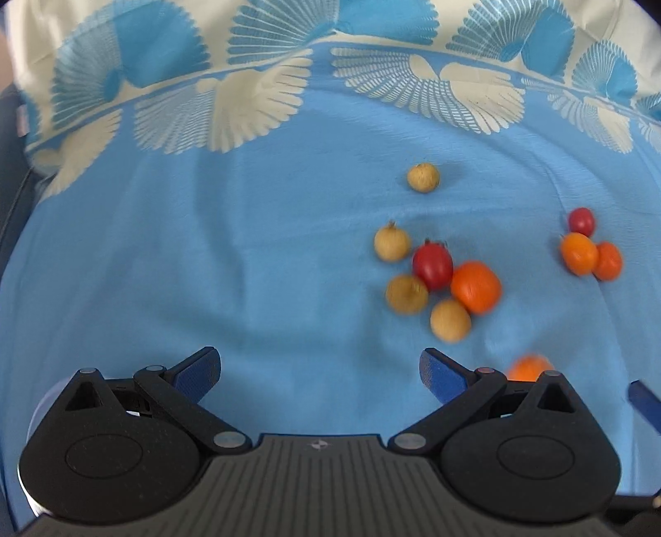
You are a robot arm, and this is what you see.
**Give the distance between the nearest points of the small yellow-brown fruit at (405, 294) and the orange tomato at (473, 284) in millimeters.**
17

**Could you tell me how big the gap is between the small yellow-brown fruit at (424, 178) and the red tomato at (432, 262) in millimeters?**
53

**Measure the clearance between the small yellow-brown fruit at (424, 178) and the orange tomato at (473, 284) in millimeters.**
75

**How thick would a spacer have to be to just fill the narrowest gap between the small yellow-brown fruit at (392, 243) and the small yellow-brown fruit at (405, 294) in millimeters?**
18

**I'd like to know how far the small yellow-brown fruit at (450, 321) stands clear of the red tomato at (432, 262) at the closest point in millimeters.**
11

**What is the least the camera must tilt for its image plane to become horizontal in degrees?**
25

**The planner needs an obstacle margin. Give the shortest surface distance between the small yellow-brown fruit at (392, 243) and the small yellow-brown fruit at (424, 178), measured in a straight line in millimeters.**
44

